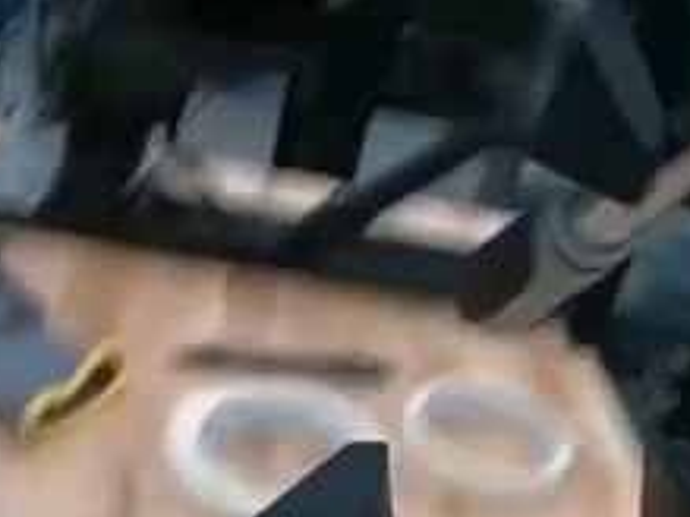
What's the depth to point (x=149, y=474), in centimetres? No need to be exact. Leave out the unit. 51
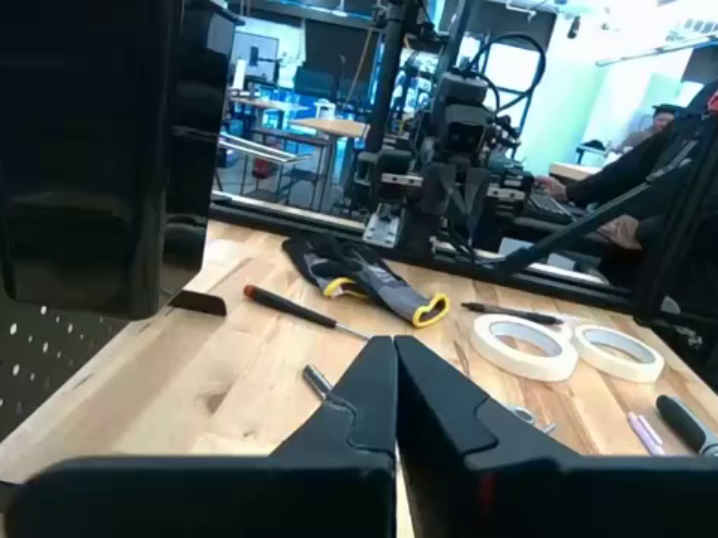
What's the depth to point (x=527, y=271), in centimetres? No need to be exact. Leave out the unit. 79
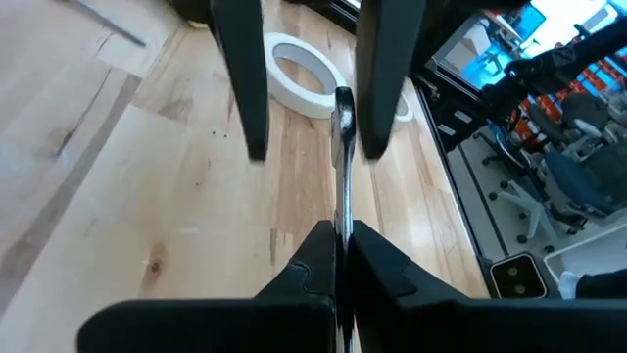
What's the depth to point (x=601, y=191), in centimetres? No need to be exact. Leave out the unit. 224
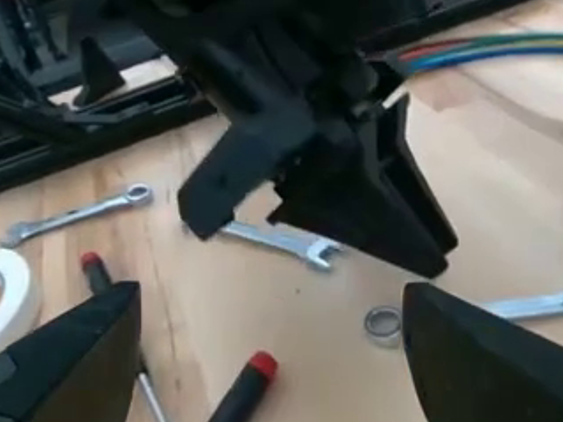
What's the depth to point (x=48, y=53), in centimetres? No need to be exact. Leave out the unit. 252
